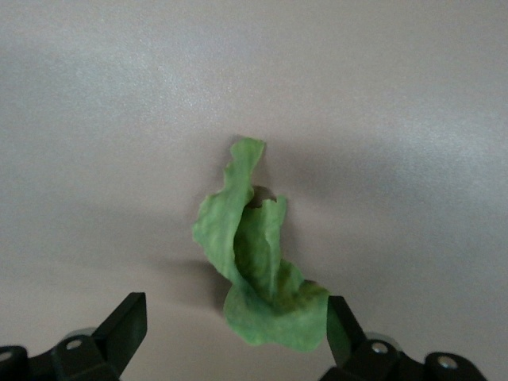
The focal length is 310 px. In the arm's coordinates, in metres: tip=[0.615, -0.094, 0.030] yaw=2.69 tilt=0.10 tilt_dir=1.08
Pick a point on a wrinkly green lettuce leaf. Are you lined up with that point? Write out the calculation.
Wrinkly green lettuce leaf: pixel (258, 266)
Spot straight below the gripper: (238, 299)
Error right in the picture ≈ 0.011 m
Error up in the picture ≈ 0.020 m
Picture right, in the arm's axes = (cos(yaw), sin(yaw)) = (cos(2.69), sin(2.69)) = (-0.900, 0.436)
Picture up, in the arm's axes = (-sin(yaw), cos(yaw)) = (-0.436, -0.900)
Move = error right * picture right + error up * picture up = 0.011 * (-0.900, 0.436) + 0.020 * (-0.436, -0.900) = (-0.019, -0.013) m
New position = tip + move = (0.615, -0.094) + (-0.019, -0.013) = (0.596, -0.107) m
Distance to move = sqrt((-0.019)^2 + (-0.013)^2) = 0.023 m
Lined up (within 0.02 m)? 0.023 >= 0.02, so no
